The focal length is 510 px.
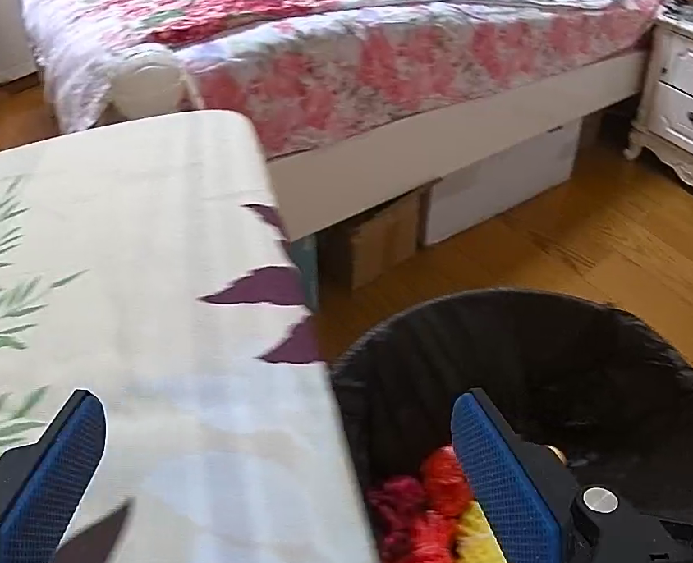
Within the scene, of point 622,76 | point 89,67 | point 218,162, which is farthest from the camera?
point 622,76

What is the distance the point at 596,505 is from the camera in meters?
0.07

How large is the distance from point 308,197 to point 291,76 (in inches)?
8.74

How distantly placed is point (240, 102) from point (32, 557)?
664mm

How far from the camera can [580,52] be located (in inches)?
43.65

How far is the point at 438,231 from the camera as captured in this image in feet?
4.01

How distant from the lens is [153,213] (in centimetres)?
28.2

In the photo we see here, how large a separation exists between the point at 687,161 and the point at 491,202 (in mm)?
837

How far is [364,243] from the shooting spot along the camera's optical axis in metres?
1.05

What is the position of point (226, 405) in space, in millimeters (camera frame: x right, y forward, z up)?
(-46, 192, -49)

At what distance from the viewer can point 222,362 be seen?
206 millimetres

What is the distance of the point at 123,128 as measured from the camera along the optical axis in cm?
36.8

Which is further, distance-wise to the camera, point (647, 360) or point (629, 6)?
point (629, 6)

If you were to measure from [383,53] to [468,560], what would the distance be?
0.72 m

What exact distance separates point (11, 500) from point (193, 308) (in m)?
0.17

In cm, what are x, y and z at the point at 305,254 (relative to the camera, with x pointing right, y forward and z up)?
(-7.8, 95.7, 5.1)

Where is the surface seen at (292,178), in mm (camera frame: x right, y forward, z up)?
(-84, 793, 164)

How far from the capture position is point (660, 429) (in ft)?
0.95

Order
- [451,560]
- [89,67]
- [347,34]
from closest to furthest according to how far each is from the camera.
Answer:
1. [451,560]
2. [89,67]
3. [347,34]

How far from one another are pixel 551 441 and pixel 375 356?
0.18 metres

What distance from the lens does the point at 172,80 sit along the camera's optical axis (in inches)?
21.16

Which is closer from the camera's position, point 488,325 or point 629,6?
point 488,325

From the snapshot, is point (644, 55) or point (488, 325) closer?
point (488, 325)
